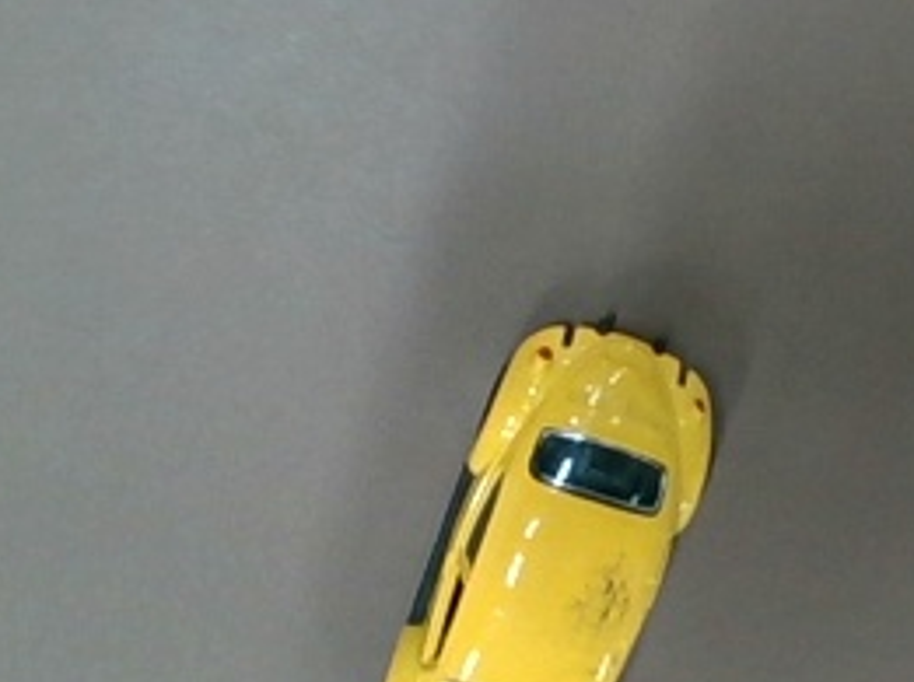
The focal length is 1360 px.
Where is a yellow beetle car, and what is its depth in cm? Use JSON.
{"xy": [576, 501], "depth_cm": 25.4}
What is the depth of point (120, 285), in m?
0.271
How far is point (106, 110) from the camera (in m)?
0.263
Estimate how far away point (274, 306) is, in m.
0.275
